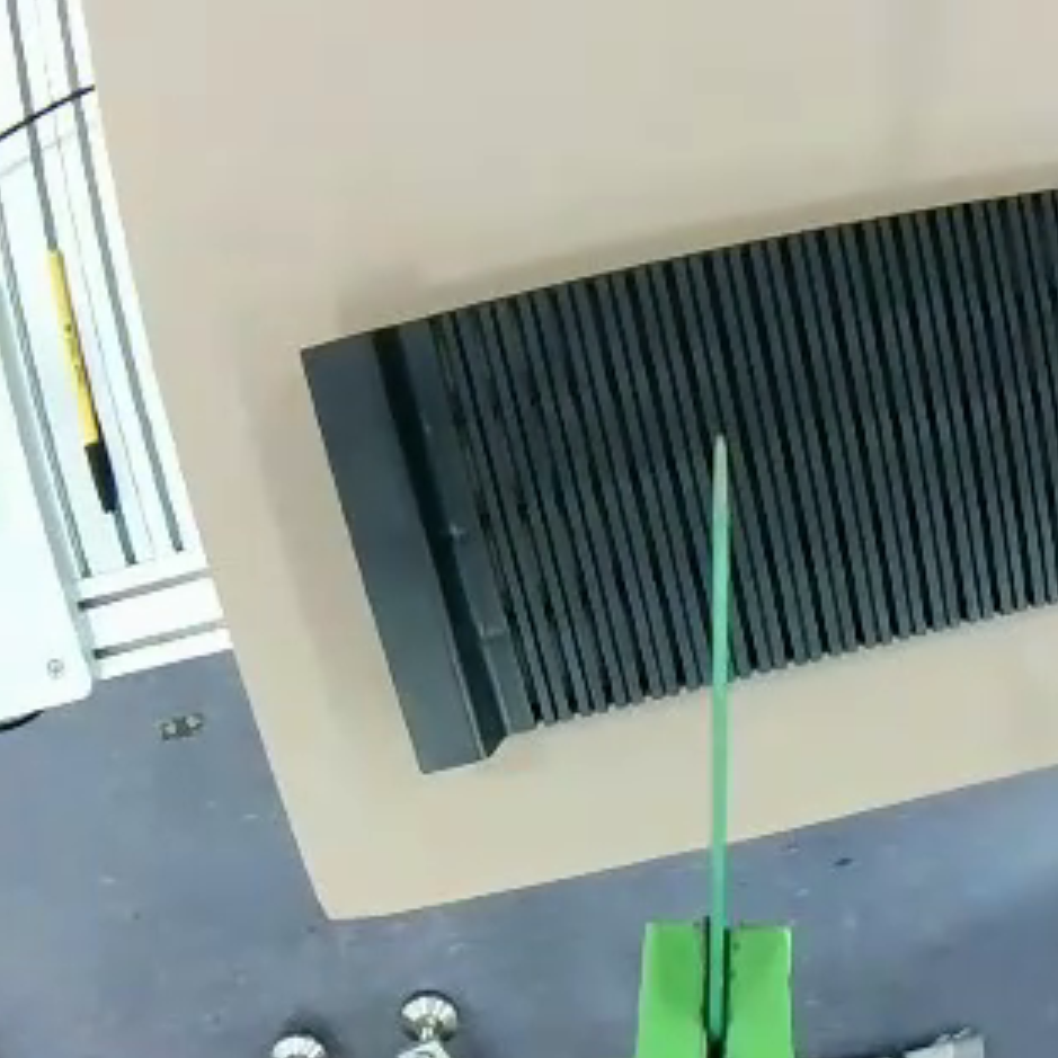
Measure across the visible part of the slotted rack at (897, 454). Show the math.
Real size ≈ 17.7 cm
Opposite edges: (835, 228), (934, 628)
Size in pixels = √((934 − 835)² + (628 − 228)²) = 412 px
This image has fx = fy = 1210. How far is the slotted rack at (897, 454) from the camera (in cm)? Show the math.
Depth = focal length × real size / size in pixels = 1210 × 17.7 / 412 = 52.0 cm
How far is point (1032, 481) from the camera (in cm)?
50.8
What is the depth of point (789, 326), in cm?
47.9
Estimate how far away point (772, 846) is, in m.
1.561
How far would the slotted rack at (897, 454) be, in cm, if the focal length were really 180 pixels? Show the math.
Depth = focal length × real size / size in pixels = 180 × 17.7 / 412 = 7.7 cm
